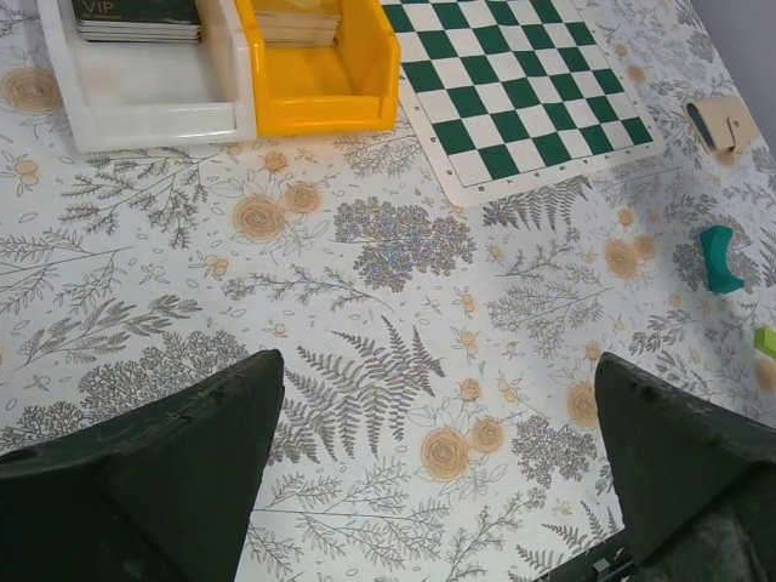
Query: Say the depth of the white tray at pixel (127, 93).
A. 703mm B. 131mm C. 401mm D. 229mm
Result: C. 401mm
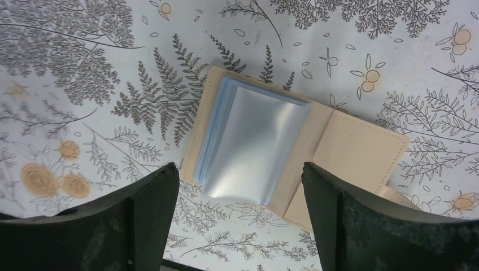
Query: Say the depth of the card holder at pixel (351, 147).
A. 134mm B. 197mm
Result: B. 197mm
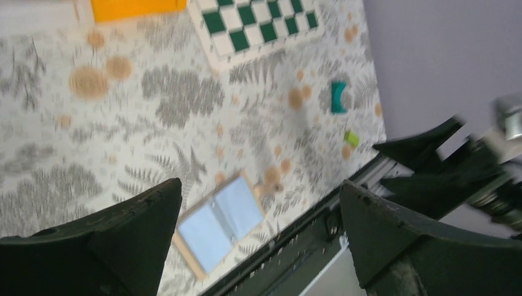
Query: Say the depth of the card holder at pixel (221, 219).
A. 428mm B. 198mm
Result: A. 428mm
